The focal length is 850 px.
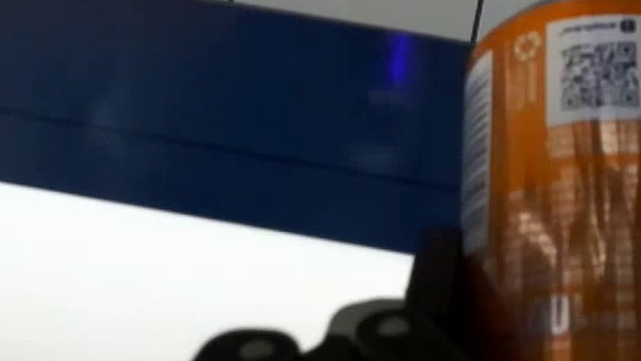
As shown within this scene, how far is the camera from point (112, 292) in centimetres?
31.5

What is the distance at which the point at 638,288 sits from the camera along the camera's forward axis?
12.4 centimetres

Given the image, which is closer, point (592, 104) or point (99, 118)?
point (592, 104)

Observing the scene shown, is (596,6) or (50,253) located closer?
(596,6)

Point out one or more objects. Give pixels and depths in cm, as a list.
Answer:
- can (614, 192): 13.1 cm

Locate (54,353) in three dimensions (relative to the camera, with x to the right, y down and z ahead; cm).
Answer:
(-12.1, 8.0, 41.7)

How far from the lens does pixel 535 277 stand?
0.434 ft

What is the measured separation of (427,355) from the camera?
0.363 ft

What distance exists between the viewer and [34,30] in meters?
0.27

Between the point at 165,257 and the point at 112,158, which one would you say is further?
the point at 165,257

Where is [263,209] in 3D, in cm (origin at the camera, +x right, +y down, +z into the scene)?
(-1.5, 0.8, 23.8)

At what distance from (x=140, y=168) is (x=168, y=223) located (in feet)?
0.06

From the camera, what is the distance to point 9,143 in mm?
253

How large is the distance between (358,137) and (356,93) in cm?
1.5

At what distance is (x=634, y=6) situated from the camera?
5.67 inches

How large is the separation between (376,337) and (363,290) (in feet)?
0.46

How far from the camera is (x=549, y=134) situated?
0.459ft

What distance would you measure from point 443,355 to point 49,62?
0.19 m
